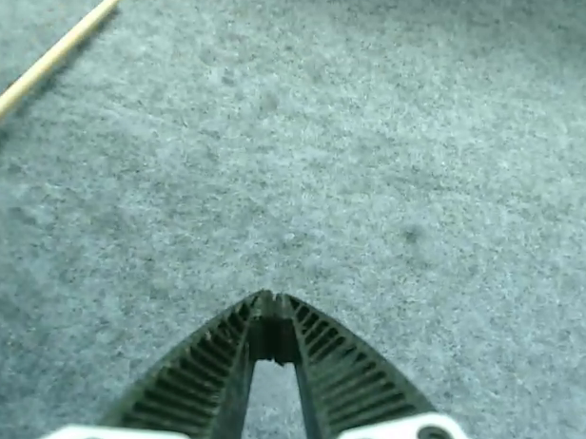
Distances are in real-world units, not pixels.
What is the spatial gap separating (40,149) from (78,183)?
0.02 meters

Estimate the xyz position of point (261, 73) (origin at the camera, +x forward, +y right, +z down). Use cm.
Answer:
(21.1, -1.6, -7.1)

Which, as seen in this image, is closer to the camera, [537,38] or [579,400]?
[579,400]

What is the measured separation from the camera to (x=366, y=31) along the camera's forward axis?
0.764 feet

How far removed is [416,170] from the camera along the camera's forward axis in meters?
0.20

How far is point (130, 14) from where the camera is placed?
8.27 inches

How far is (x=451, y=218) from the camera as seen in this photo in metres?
0.20

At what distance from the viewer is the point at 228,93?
0.665 feet

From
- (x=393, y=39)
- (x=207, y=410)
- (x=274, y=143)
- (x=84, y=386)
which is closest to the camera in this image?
(x=207, y=410)

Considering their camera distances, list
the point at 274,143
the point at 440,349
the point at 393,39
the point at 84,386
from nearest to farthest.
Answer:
the point at 84,386 → the point at 440,349 → the point at 274,143 → the point at 393,39

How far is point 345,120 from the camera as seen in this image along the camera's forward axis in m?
0.21

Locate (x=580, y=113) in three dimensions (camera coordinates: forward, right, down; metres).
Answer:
(0.240, 0.164, -0.060)

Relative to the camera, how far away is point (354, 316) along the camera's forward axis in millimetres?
172

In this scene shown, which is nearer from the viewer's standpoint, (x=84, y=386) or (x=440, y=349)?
(x=84, y=386)

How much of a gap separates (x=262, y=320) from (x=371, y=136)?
123mm

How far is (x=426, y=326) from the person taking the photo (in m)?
0.17

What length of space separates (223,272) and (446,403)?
100 millimetres

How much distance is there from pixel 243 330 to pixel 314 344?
0.063ft

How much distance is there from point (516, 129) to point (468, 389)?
0.14 m

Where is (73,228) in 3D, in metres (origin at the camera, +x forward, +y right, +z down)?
(0.166, -0.083, 0.003)

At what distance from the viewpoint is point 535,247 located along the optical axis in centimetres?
19.9

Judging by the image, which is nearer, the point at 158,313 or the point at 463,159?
the point at 158,313

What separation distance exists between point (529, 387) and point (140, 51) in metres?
0.22
